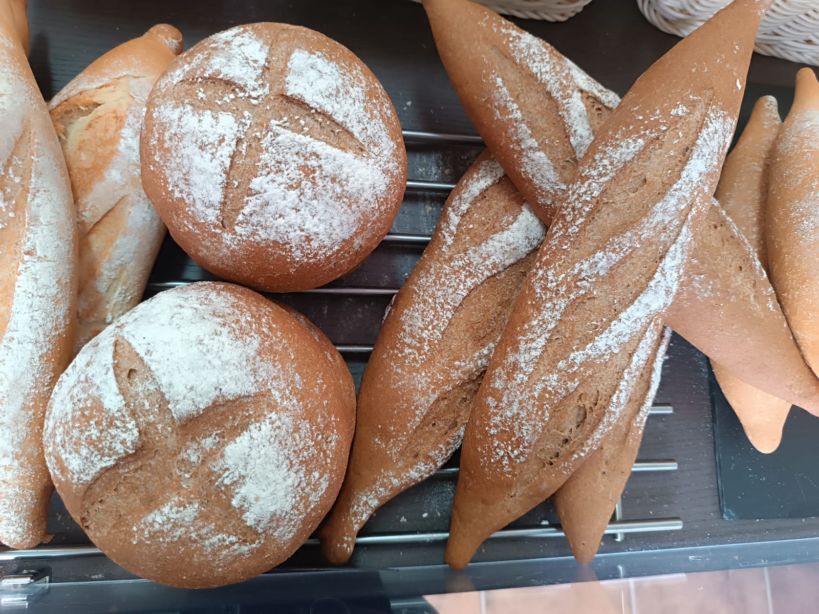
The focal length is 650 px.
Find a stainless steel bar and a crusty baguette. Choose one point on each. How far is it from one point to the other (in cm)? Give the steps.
Stainless steel bar: pixel (518, 531), depth ≈ 46.3 cm
Crusty baguette: pixel (436, 346), depth ≈ 41.0 cm
Difference across the image ≈ 14.9 cm
Depth difference = 46.3 - 41.0 = 5.3 cm
Distance = √(difference across the image² + depth difference²) = √(14.9² + 5.3²) = 15.8 cm
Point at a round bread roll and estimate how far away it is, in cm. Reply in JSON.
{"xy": [201, 435], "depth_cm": 33.9}
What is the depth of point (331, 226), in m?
0.361
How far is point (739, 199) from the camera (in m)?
0.469
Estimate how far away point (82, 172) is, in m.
0.394
